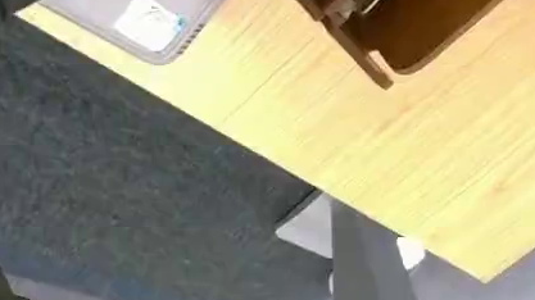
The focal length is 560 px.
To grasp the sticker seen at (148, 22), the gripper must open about 0.025 metres.
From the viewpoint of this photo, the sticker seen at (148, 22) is 0.266 metres away.
